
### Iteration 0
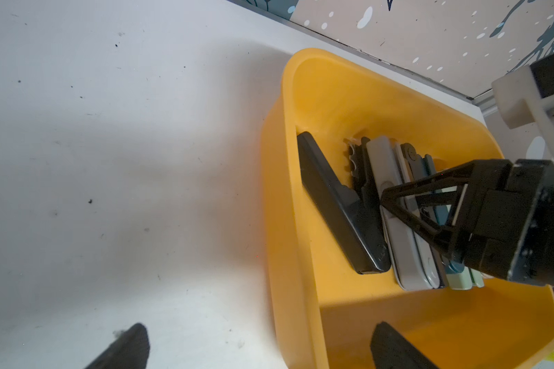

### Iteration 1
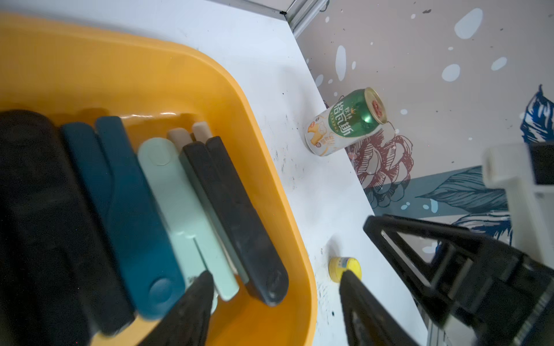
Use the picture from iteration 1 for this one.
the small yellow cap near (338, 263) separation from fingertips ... 0.221 m
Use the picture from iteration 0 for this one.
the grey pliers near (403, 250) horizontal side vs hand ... Right
